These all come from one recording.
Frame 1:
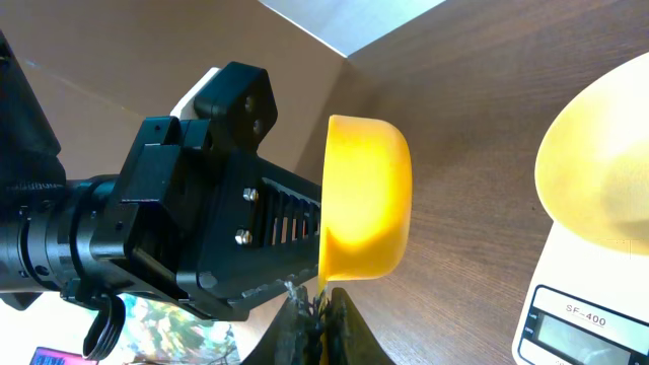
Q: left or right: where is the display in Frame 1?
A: right
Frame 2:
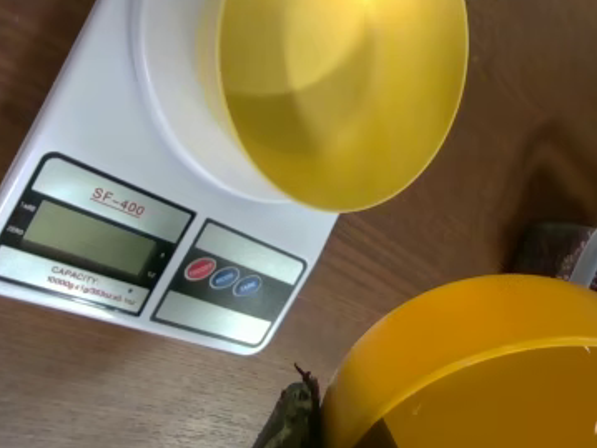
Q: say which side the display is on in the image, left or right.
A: left
